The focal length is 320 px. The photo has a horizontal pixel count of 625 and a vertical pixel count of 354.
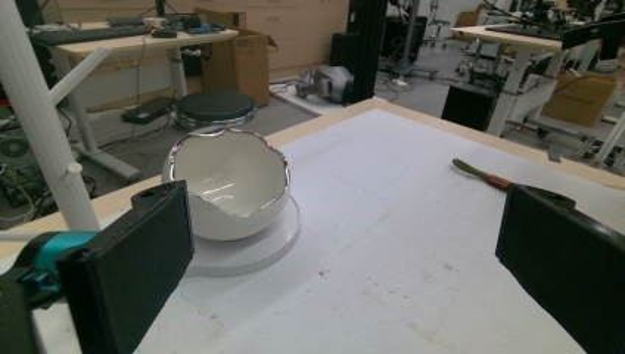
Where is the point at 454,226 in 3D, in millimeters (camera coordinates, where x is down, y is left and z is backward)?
(66, -189, -425)

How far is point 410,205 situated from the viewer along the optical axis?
1.507 feet

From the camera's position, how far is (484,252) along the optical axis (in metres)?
0.387

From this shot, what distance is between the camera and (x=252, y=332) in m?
0.281

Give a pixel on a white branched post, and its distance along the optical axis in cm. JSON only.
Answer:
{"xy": [37, 118], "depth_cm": 20.0}

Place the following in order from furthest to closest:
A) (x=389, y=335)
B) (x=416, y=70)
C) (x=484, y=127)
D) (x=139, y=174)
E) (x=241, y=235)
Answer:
(x=416, y=70)
(x=484, y=127)
(x=139, y=174)
(x=241, y=235)
(x=389, y=335)

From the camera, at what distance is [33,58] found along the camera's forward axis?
0.191 metres

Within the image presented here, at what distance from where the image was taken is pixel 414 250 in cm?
38.2

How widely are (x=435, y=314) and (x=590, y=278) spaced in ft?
0.904

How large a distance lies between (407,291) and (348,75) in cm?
241.2

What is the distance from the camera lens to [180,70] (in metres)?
1.895

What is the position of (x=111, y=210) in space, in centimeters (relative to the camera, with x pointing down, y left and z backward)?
(4.4, 26.8, -42.3)

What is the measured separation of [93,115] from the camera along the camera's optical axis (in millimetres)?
2180

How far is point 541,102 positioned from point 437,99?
857 millimetres

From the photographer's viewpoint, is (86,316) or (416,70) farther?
(416,70)

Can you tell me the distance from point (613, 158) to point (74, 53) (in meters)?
2.955

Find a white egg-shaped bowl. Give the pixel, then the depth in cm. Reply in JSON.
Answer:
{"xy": [229, 188], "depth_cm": 39.1}

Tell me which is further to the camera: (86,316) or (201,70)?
(201,70)

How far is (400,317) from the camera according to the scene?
0.997ft
